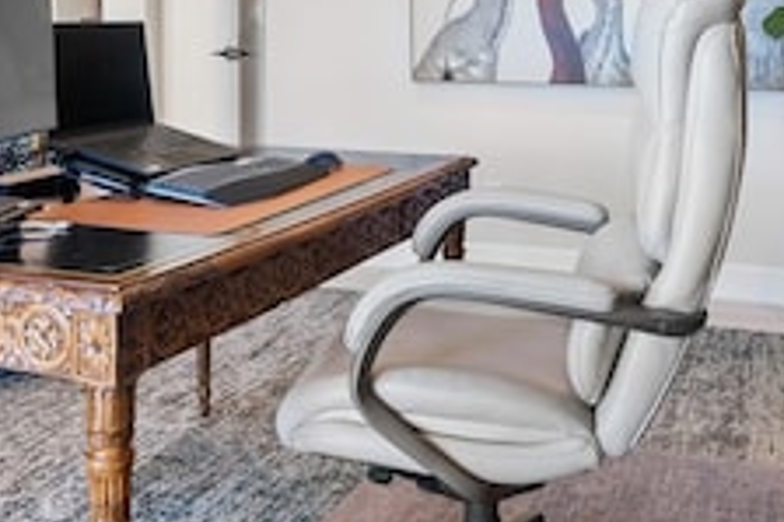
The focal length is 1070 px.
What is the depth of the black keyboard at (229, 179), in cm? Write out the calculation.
Edges: (142, 196), (341, 165)
Physical size ≈ 37.6 cm
Apparent size = sqrt((341 - 142)^2 + (196 - 165)^2) = 201 px
Depth = focal length * physical size / apparent size = 1070 * 37.6 / 201 = 200.2 cm
